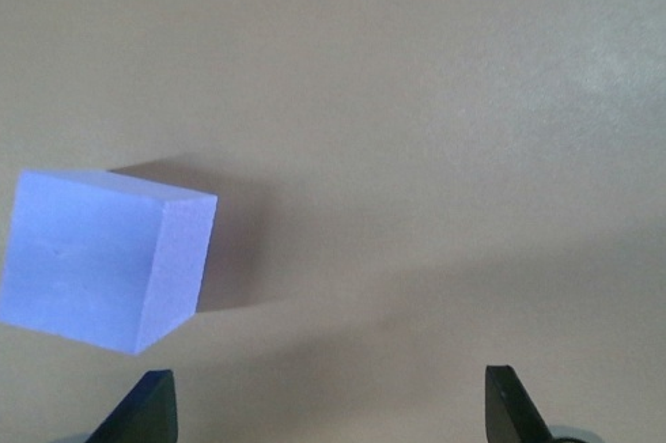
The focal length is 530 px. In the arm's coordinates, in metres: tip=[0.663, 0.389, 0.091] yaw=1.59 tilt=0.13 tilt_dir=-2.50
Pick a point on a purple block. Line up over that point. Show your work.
Purple block: pixel (108, 247)
Going straight down, the gripper lands at: (356, 306)
Error right in the picture ≈ -0.088 m
Error up in the picture ≈ 0.037 m
Picture right, in the arm's axes = (cos(yaw), sin(yaw)) = (cos(1.59), sin(1.59)) = (-0.019, 1.000)
Picture up, in the arm's axes = (-sin(yaw), cos(yaw)) = (-1.000, -0.019)
Move = error right × picture right + error up × picture up = -0.088 × (-0.019, 1.000) + 0.037 × (-1.000, -0.019) = (-0.035, -0.089) m
New position = tip + move = (0.663, 0.389) + (-0.035, -0.089) = (0.628, 0.300) m
Length of the move = √((-0.035)² + (-0.089)²) = 0.096 m
Lined up already (within 0.02 m)? 0.096 ≥ 0.02, so no
